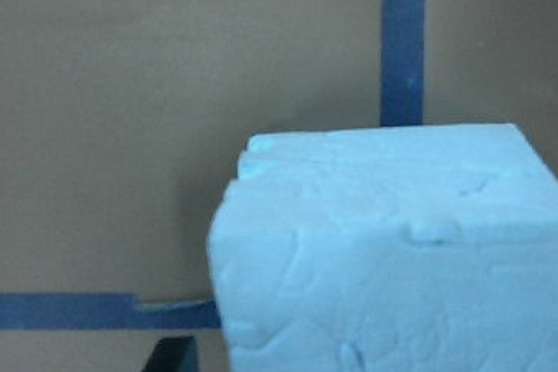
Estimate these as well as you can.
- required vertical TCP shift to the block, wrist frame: Up: 3.6 centimetres
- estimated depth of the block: 11.0 centimetres
